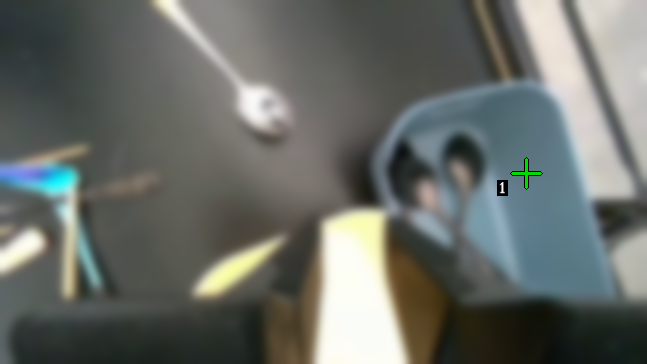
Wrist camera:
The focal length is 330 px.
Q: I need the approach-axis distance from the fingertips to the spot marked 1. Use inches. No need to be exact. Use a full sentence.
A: The gripper's remaining advance to be level with the spot marked 1 is 7 inches.
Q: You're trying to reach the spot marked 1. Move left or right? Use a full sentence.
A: To reach the spot marked 1, the hand has to go right.
